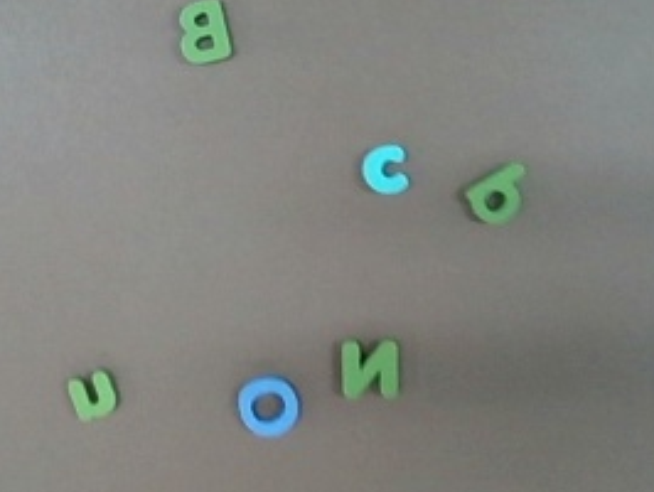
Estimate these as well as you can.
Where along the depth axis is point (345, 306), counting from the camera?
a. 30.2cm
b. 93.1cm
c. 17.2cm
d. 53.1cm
d.
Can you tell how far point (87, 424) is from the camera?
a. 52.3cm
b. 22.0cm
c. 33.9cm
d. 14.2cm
a.
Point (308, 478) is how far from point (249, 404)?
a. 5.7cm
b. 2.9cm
a.
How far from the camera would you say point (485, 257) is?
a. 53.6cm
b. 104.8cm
a.
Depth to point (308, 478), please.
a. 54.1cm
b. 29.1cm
a.
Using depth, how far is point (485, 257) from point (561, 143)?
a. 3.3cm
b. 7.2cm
b.
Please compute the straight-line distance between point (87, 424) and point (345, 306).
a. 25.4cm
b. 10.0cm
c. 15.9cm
c.
